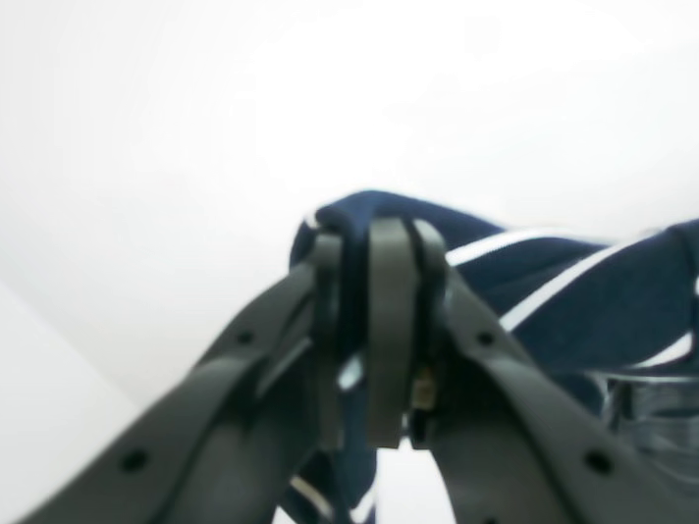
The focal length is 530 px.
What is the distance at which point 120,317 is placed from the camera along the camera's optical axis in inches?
27.86

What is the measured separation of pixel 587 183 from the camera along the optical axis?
543 millimetres

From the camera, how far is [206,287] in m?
0.67

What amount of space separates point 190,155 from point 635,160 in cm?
45.1

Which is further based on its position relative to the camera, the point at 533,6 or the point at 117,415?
the point at 117,415

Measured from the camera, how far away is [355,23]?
479mm

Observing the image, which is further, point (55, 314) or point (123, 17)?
point (55, 314)

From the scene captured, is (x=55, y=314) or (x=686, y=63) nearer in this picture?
(x=686, y=63)

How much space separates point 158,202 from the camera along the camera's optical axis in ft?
1.97

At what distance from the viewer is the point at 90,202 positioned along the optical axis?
602 mm

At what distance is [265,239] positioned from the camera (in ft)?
2.03

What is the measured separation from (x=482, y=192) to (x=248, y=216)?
0.26 meters

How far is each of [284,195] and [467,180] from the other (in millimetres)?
196

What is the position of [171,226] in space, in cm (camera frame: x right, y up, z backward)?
(-20.1, 4.0, -61.6)

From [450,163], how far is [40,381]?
0.55 metres

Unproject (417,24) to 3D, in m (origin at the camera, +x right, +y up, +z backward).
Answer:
(0.061, 0.209, -0.476)

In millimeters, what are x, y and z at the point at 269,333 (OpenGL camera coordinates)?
(-13, -12, -90)

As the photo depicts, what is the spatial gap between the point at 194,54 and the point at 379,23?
17.1cm

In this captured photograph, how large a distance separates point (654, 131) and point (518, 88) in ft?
0.47

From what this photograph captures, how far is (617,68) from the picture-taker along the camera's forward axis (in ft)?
1.58

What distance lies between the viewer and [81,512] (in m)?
0.06
